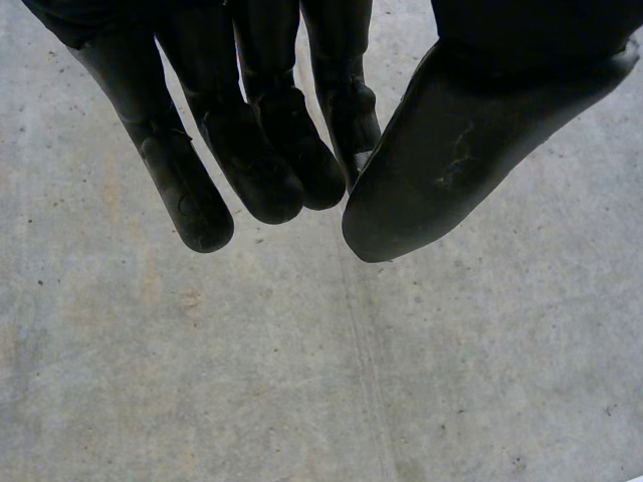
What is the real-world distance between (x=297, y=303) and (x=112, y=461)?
12.38 inches

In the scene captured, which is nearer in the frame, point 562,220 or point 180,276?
point 180,276

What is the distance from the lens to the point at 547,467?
2.032ft

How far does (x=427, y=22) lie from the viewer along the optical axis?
0.831 meters

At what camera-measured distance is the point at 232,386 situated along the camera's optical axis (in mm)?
553

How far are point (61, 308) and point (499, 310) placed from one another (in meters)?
0.678

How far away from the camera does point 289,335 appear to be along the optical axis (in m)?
0.590

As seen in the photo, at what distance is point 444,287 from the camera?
669 mm

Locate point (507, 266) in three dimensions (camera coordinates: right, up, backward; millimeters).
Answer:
(334, -40, -708)

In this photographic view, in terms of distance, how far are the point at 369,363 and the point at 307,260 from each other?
185 millimetres

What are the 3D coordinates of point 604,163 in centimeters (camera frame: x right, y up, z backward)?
(60.1, 17.3, -83.3)

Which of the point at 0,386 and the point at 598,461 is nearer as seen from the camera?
the point at 0,386

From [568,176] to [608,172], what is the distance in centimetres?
10.6

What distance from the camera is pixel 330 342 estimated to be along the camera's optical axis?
0.601m

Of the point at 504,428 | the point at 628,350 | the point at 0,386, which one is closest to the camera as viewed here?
the point at 0,386

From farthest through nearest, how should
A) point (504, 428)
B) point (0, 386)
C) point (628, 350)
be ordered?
point (628, 350) → point (504, 428) → point (0, 386)

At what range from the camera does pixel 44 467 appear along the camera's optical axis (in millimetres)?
479

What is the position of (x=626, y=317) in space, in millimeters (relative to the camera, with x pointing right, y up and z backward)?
(569, -138, -731)

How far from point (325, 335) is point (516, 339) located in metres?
0.337

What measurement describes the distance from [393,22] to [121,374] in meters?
0.810

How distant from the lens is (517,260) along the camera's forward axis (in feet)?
2.350

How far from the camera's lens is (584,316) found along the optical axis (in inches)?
28.05

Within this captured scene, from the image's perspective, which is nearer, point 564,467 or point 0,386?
point 0,386
